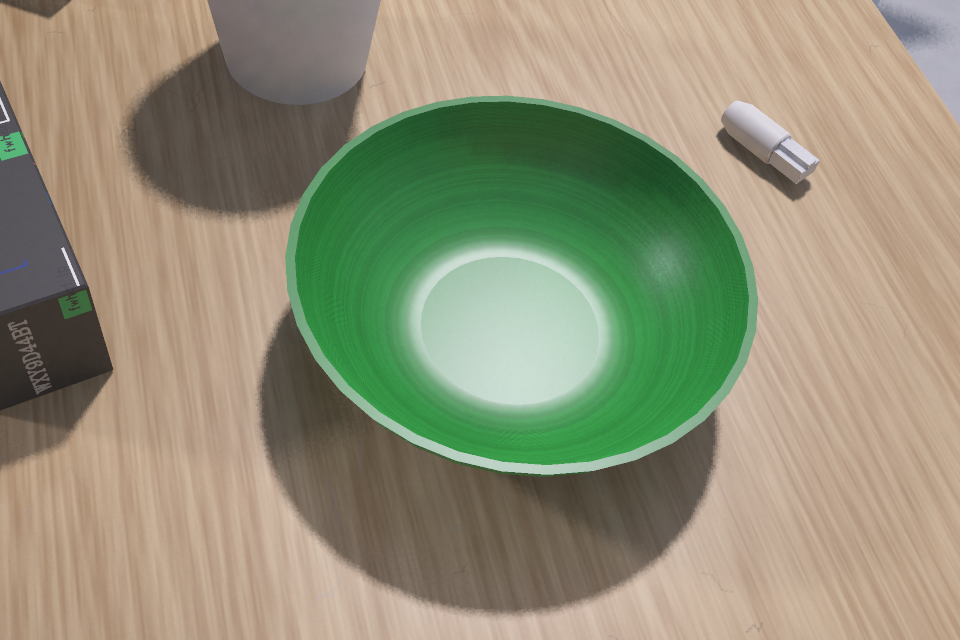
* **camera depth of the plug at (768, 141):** 43.8 cm.
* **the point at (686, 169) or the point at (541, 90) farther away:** The point at (541, 90).
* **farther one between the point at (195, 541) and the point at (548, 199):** The point at (548, 199).
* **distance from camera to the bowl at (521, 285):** 39.4 cm.
